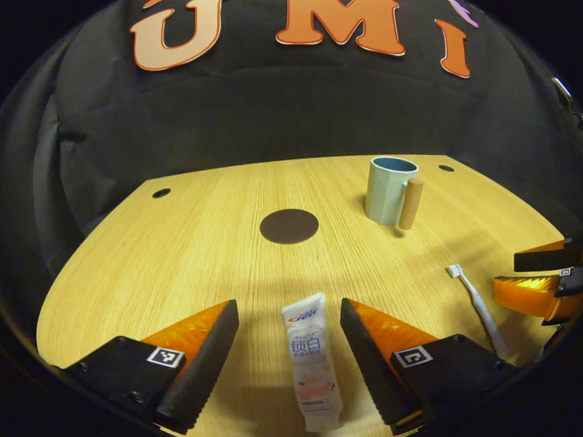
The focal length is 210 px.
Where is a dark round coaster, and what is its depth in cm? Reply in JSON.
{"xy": [288, 226], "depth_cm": 31.5}
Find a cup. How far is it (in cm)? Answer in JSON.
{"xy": [394, 186], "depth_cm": 26.3}
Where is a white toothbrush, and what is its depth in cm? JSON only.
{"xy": [453, 269], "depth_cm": 19.7}
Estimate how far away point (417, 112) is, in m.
0.52
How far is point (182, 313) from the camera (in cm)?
18.7
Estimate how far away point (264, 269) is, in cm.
24.4
